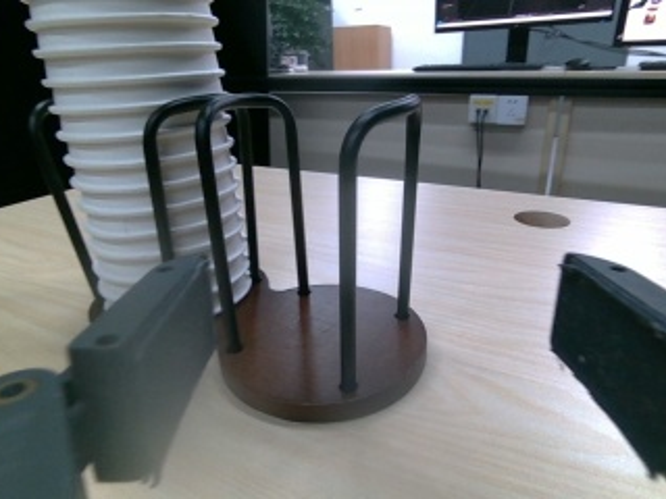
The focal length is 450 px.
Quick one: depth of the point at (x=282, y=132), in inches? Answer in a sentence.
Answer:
The point at (x=282, y=132) lies at roughly 70 in from the camera.
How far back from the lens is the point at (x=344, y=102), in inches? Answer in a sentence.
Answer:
The distance from the camera to the point at (x=344, y=102) is 64 in.
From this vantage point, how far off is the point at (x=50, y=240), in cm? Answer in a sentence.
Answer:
The point at (x=50, y=240) lies at roughly 41 cm from the camera.
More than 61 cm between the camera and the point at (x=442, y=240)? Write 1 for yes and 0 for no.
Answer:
0
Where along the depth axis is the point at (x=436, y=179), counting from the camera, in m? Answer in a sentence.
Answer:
The estimated depth of the point at (x=436, y=179) from the camera is 1.57 m.
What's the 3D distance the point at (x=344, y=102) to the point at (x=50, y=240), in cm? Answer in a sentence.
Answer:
A straight line from the point at (x=344, y=102) to the point at (x=50, y=240) would be 135 cm long.
